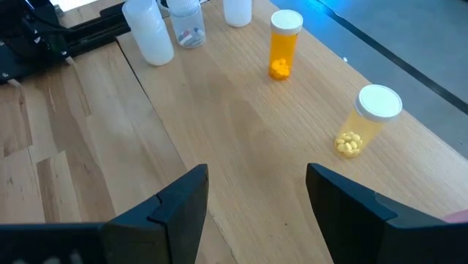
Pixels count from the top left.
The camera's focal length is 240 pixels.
Where's the yellow bottle at (365, 121) relative to the claw, left or right?
Answer: I'm going with right.
Estimate how much forward motion is left before the fingertips come level with the yellow bottle at (365, 121). Roughly is fine.
Answer: Roughly 5cm.
The orange bottle at (284, 44) left of the gripper? (Y/N)
Answer: N
Does pointing the jaws straight at the orange bottle at (284, 44) require an upward or a downward shift in the gripper camera image?
Answer: Up from the camera's view.
Determine if the end effector, advanced 20cm along its pointing direction, would still be short of the orange bottle at (284, 44). (Y/N)
Answer: N
